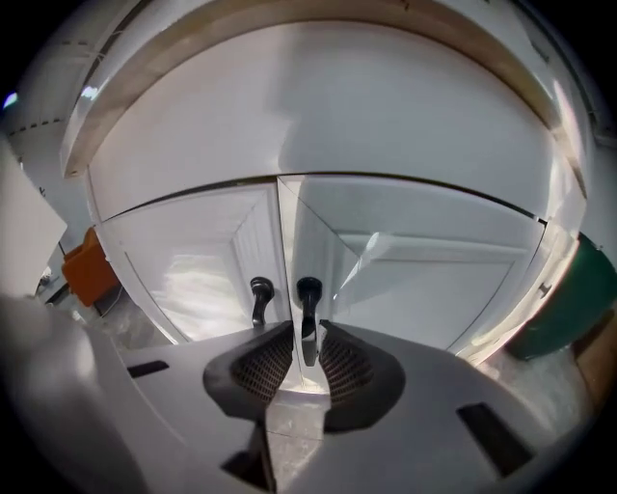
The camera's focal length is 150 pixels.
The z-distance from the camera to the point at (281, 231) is 3 inches.
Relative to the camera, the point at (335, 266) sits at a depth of 3 inches.
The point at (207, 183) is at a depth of 3 inches.
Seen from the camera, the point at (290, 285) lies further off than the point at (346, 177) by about 2 inches.
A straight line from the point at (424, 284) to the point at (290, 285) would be 4 inches long.
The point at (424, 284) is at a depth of 4 inches.
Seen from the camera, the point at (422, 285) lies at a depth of 4 inches.
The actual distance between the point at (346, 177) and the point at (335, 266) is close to 2 inches.
